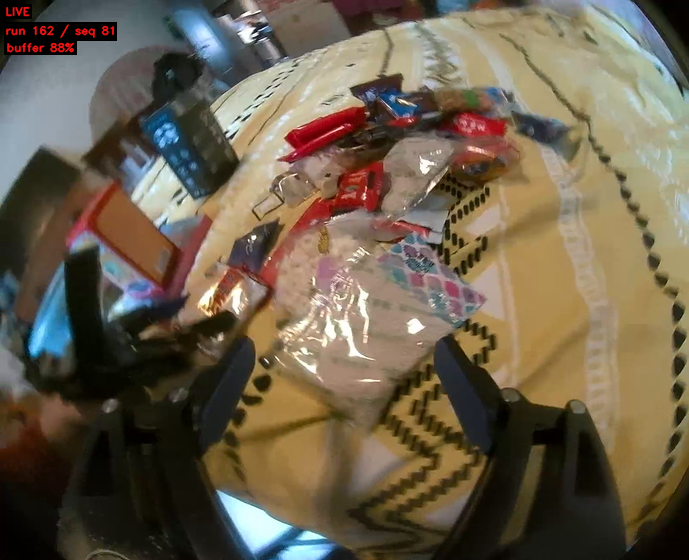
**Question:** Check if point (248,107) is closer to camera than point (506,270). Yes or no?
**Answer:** no

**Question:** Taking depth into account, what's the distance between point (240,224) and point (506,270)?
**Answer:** 29.1 cm

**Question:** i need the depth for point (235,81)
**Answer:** 183.7 cm

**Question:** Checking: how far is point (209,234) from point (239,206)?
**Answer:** 5.7 cm

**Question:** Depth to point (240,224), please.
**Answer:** 31.2 cm

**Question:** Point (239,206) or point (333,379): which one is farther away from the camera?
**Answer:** point (239,206)

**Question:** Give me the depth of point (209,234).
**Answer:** 33.2 cm

